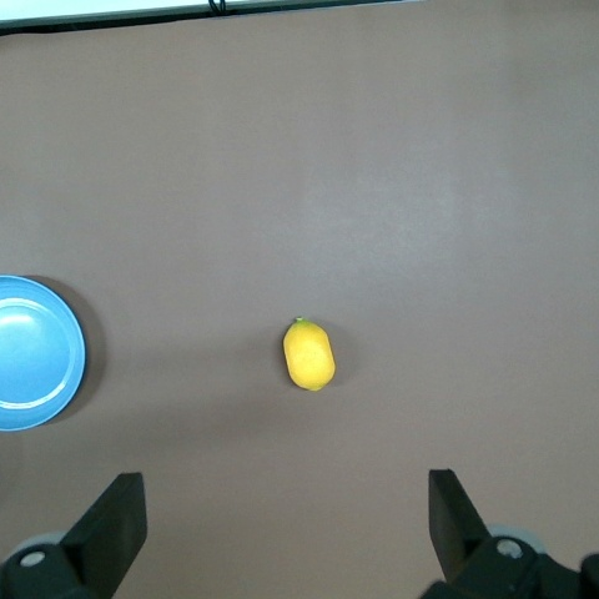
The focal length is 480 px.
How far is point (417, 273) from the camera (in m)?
0.634
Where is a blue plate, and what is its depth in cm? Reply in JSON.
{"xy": [5, 340], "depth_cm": 61.4}
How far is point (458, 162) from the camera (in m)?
0.629
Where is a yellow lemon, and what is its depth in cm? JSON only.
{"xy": [307, 346], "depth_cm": 57.6}
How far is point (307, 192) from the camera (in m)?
0.626
